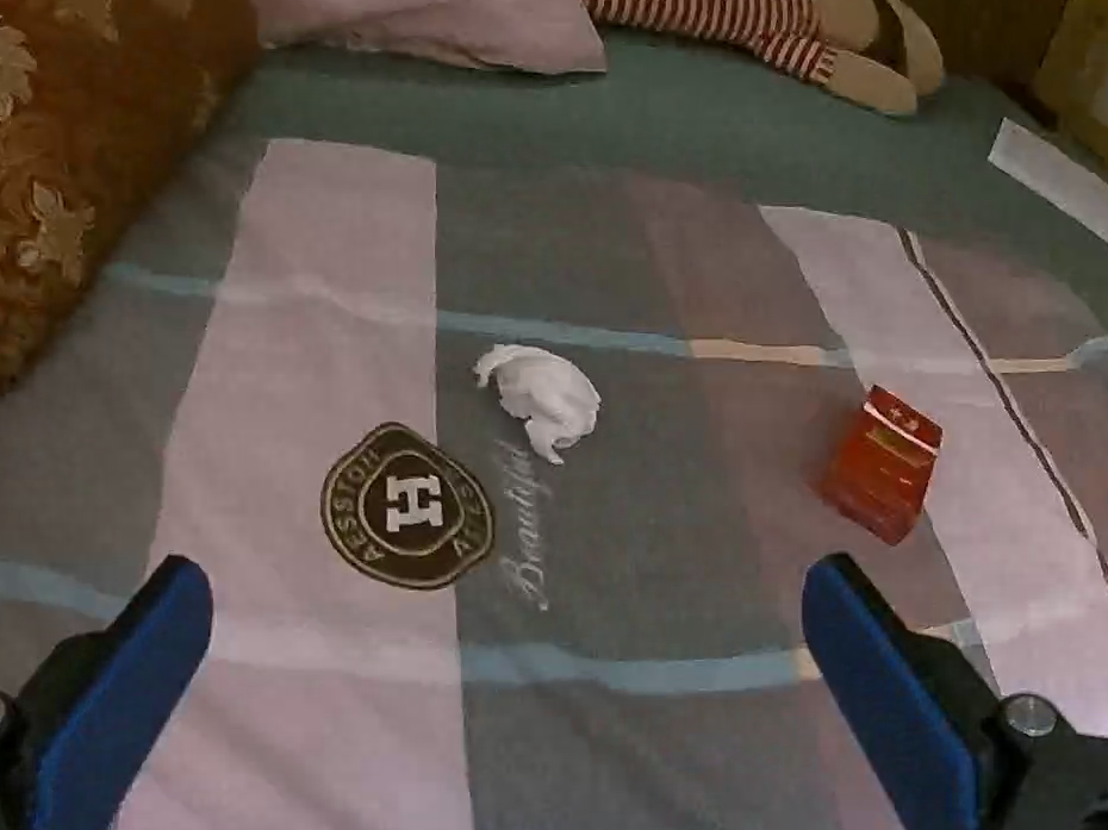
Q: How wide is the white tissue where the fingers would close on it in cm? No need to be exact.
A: 4 cm
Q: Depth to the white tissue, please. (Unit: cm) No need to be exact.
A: 35 cm
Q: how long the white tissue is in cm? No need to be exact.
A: 6 cm
